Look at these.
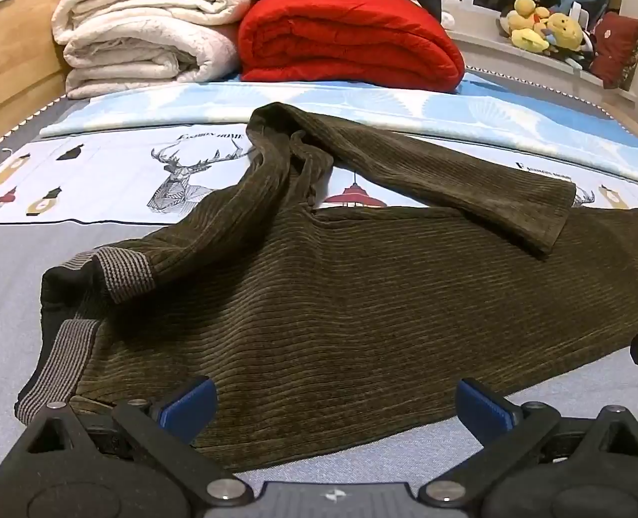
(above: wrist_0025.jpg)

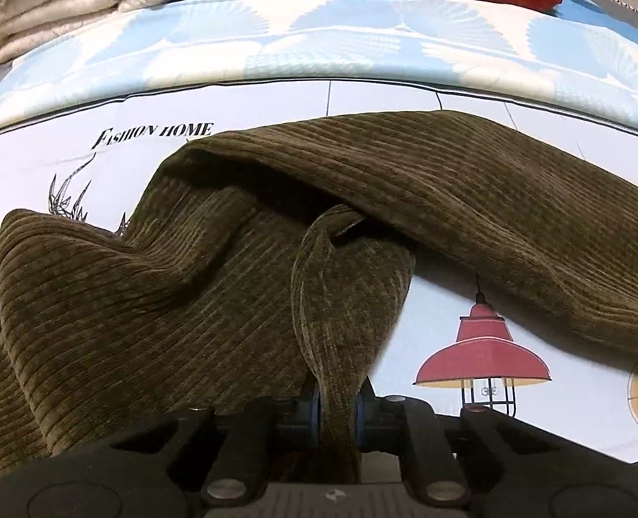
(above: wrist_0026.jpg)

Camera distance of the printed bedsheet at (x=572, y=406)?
~6.5 inches
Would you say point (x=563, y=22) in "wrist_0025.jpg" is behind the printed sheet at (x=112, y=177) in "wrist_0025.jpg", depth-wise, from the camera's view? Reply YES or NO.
YES
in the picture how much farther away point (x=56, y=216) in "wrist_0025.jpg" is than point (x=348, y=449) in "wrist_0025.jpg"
~9.1 inches
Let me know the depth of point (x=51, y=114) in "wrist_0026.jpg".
~13.5 inches
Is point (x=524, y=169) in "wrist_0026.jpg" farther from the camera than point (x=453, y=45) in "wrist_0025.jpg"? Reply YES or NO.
NO
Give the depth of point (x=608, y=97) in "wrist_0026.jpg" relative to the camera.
~12.4 inches
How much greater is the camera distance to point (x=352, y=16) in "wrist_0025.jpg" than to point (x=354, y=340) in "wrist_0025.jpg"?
~18.3 inches
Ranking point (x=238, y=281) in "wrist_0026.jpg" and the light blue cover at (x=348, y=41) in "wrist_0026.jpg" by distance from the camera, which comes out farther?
the light blue cover at (x=348, y=41) in "wrist_0026.jpg"
